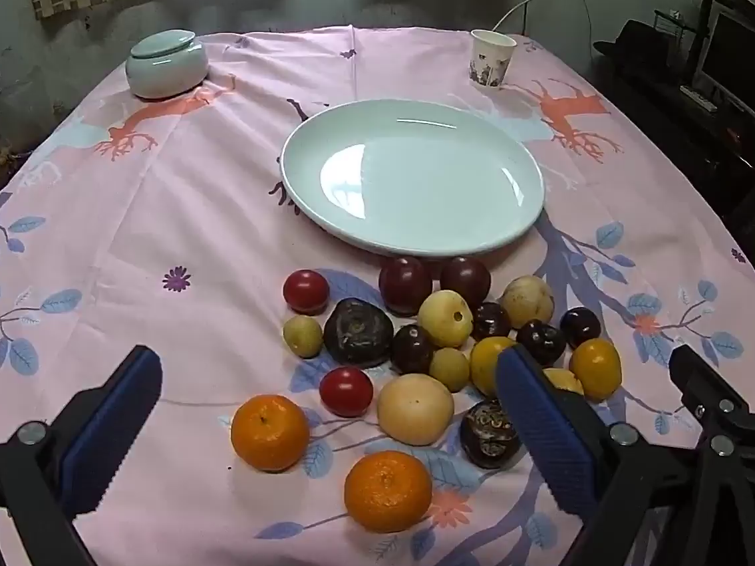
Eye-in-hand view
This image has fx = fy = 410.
Q1. In the real world, how wide is the red tomato at (346, 392)? Round it. Answer in a sentence.
A1. The real-world width of the red tomato at (346, 392) is close to 3 cm.

Q2. What depth does the camera see the white plate at? Round it. Answer in a sentence.
A2. In camera coordinates, the white plate has a depth of 41 cm.

Q3. camera to the red tomato at (346, 392) distance pls
Round it. Answer in a sentence.
A3. The red tomato at (346, 392) appears at a camera distance of 23 cm.

Q4. Which of the pale round fruit at (417, 407) or the white bowl at (169, 62) is the shorter distance from the camera? Answer in a sentence.
A4. Checking the pale round fruit at (417, 407) against the white bowl at (169, 62), the one with less depth is the pale round fruit.

